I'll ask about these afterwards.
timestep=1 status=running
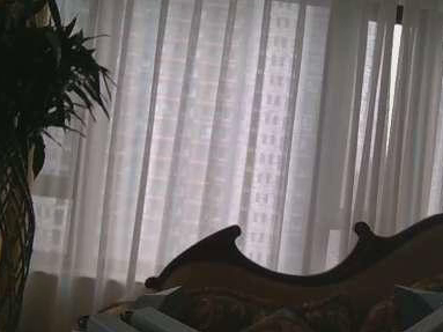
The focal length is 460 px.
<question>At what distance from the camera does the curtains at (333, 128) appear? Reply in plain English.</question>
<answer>The camera's distance to the curtains at (333, 128) comes out to 2.54 m.</answer>
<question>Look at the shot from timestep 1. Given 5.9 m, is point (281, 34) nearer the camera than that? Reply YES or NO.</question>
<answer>YES.</answer>
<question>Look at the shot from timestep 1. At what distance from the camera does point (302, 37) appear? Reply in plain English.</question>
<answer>The camera sees point (302, 37) at a depth of 2.57 m.</answer>
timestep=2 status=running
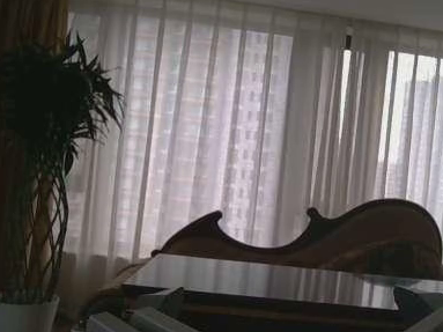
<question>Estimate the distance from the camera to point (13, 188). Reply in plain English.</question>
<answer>Point (13, 188) is at a depth of 3.04 m.</answer>
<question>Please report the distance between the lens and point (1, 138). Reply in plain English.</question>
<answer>Along the camera's viewing axis, point (1, 138) is 3.06 m out.</answer>
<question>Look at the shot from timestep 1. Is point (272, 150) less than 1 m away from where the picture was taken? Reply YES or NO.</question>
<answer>NO.</answer>
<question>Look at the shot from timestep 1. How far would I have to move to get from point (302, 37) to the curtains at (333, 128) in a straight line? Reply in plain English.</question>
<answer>The Euclidean distance from point (302, 37) to the curtains at (333, 128) measures 0.54 m.</answer>
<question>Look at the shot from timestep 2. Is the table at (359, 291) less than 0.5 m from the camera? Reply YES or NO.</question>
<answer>NO.</answer>
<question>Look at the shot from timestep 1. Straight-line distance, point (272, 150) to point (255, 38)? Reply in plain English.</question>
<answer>The estimated distance from point (255, 38) to point (272, 150) is 0.64 m.</answer>
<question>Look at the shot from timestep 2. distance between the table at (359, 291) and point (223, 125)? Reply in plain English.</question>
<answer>The straight-line distance between the table at (359, 291) and point (223, 125) is 2.27 m.</answer>
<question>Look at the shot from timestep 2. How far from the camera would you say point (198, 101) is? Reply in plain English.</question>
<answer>The depth at point (198, 101) is 3.24 m.</answer>
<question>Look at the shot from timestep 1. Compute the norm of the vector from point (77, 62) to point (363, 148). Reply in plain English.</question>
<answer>The vector from point (77, 62) to point (363, 148) has a length of 1.54 m.</answer>
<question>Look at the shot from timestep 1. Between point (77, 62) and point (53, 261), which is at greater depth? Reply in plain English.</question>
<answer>Of the two, point (77, 62) and point (53, 261), the farther is point (53, 261).</answer>
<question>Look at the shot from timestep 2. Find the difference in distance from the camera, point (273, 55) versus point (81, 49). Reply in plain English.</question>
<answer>With point (81, 49) set to zero depth, point (273, 55) sits at 0.71 m.</answer>
